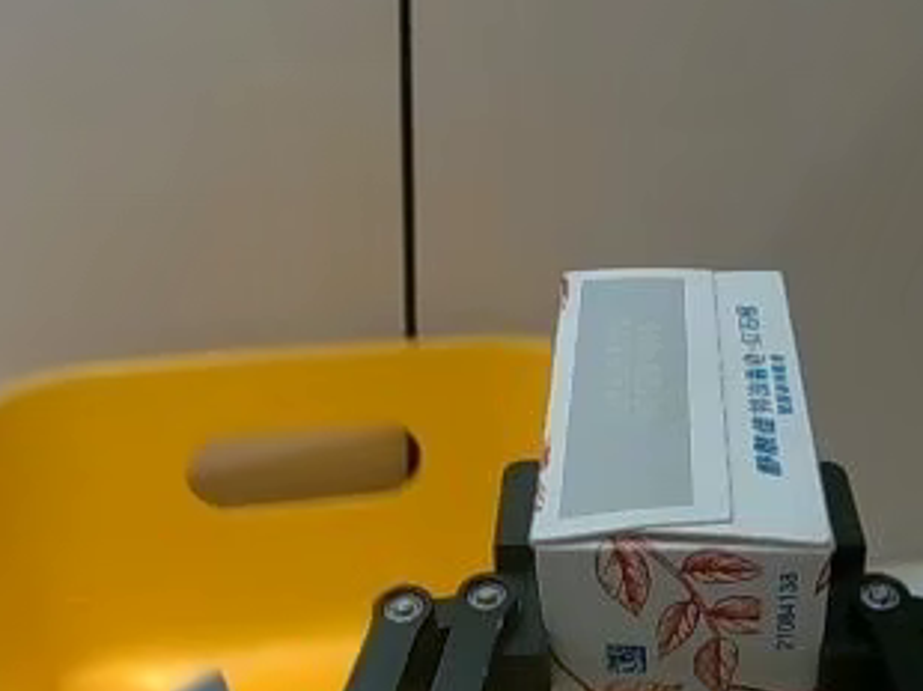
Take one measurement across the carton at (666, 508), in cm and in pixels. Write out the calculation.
Physical size ≈ 3.5 cm
Endpoints: (536, 513), (822, 503)
Apparent size = √((822 - 536)² + (513 - 503)²) = 286 px
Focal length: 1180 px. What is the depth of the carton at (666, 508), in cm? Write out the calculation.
Distance from the camera = focal length × physical size / apparent size = 1180 × 3.5 / 286 = 14.4 cm
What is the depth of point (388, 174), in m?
0.392
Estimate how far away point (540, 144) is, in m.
0.400
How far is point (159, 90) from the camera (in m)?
0.365
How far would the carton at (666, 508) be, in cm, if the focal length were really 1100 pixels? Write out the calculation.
Distance from the camera = focal length × physical size / apparent size = 1100 × 3.5 / 286 = 13.5 cm
